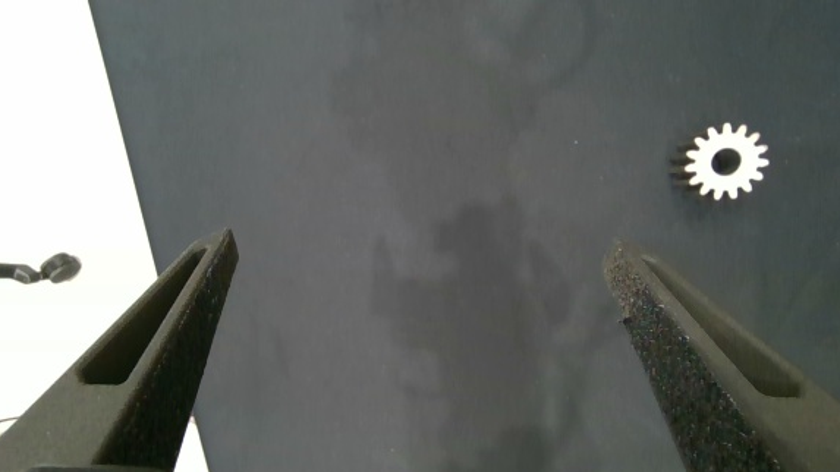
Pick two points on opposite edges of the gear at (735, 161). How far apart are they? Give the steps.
Real size ≈ 4.1 cm
Edge pixels: (691, 161), (767, 161)
Size in the image = 767 − 691 = 76 px
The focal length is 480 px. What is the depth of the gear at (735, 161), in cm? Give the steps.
Depth = focal length × real size ÷ size in the image = 480 × 4.1 ÷ 76 = 25.9 cm
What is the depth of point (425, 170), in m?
0.329
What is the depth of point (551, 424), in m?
0.337
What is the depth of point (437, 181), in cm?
32.9
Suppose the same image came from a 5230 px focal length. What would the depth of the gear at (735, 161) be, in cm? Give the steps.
Depth = focal length × real size ÷ size in the image = 5230 × 4.1 ÷ 76 = 282.1 cm
